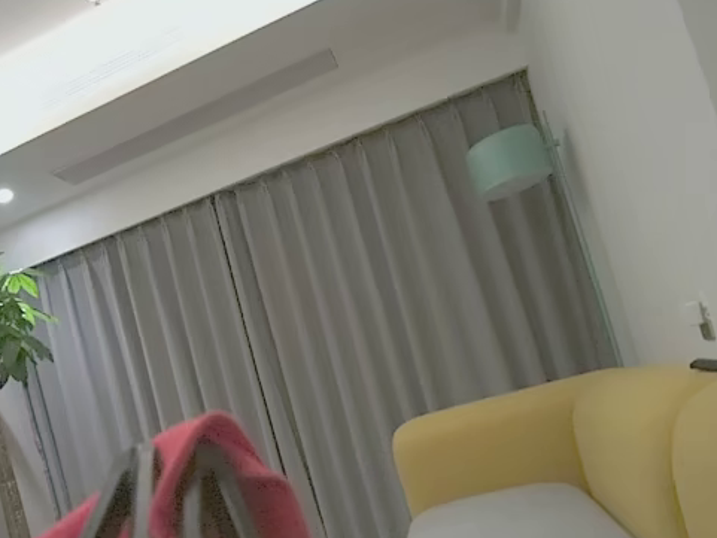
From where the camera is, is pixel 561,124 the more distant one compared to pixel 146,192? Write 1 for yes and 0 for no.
0
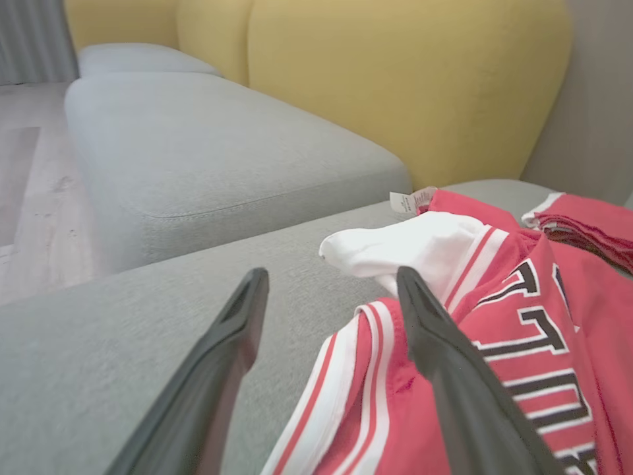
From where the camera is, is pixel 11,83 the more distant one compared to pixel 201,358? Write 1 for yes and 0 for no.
1
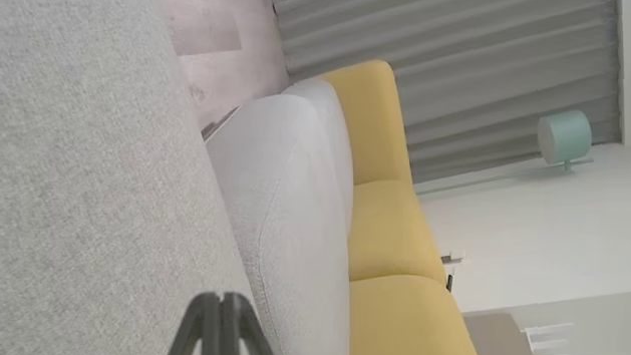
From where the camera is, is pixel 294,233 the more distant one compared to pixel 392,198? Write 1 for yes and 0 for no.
0
